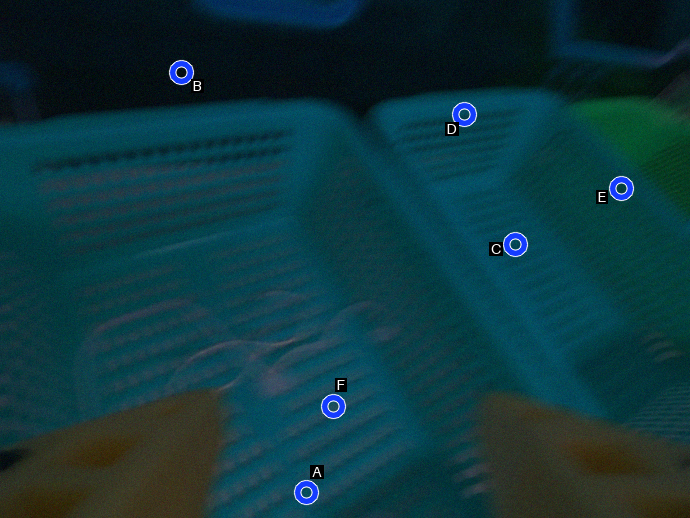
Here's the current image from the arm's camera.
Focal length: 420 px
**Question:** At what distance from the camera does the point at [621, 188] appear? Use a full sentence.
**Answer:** In this image, the depth of the point at [621, 188] is roughly 16.6 inches.

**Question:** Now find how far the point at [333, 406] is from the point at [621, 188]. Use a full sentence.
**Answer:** The distance separating the point at [621, 188] and the point at [333, 406] is roughly 14.2 inches.

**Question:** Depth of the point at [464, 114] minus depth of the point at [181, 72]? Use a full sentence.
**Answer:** Subtracting the depth of the point at [181, 72] from that of the point at [464, 114] gives 3.7 inches.

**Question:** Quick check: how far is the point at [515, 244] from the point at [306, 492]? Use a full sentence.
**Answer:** The estimated distance from the point at [306, 492] to the point at [515, 244] is 13.2 inches.

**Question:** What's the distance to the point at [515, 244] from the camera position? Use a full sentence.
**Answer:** The point at [515, 244] appears at a camera distance of 18.2 inches.

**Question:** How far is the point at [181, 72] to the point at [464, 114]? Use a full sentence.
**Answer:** distance from the point at [181, 72] to the point at [464, 114] is roughly 10.4 inches

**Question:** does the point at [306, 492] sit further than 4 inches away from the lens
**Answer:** yes

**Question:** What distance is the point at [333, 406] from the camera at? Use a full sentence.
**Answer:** The distance from the camera to the point at [333, 406] is 11.9 inches.

